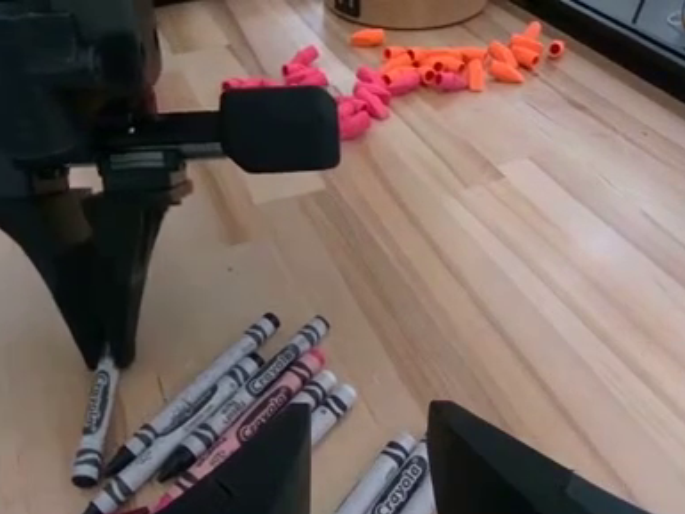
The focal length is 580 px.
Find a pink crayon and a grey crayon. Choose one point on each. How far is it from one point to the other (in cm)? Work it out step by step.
Pink crayon: pixel (287, 385), depth ≈ 22.5 cm
Grey crayon: pixel (193, 399), depth ≈ 22.0 cm
Gap across the image ≈ 3.6 cm
Depth gap = 22.5 − 22.0 = 0.5 cm
Straight-line distance = √(gap across the image² + depth gap²) = √(3.6² + 0.5²) = 3.6 cm
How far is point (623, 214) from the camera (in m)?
0.301
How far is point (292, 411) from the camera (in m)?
0.101
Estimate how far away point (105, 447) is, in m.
0.213
